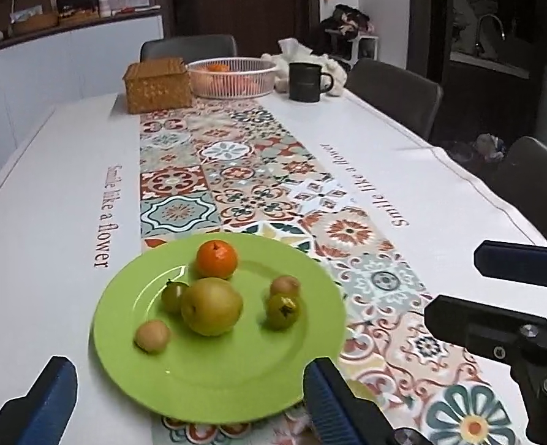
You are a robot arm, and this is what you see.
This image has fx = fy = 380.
foreground pick, pixel (178, 168) vs pixel (486, 160): pixel (178, 168)
camera distance pixel (242, 134) minus pixel (162, 387) (centimetres): 47.6
distance between pixel (178, 168) and pixel (204, 322) (centimetres): 36.3
true distance pixel (162, 387) to pixel (433, 371) (centimetres): 23.1
